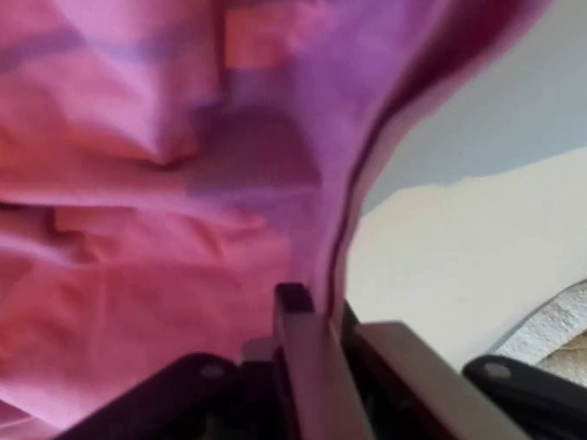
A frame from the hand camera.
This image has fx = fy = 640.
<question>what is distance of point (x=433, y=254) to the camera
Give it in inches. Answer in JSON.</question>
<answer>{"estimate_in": 10.3}</answer>
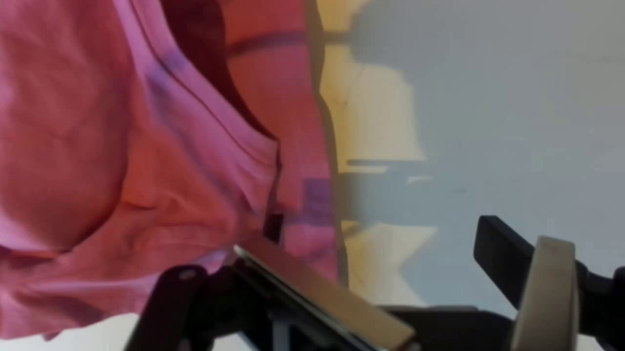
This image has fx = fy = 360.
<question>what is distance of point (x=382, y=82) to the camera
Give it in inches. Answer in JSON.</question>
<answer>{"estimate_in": 7.8}</answer>
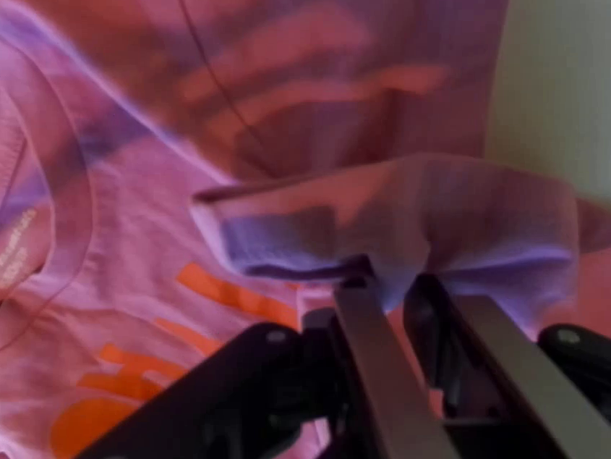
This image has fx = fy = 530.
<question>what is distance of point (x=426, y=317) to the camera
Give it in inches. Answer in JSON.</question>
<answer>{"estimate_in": 5.7}</answer>
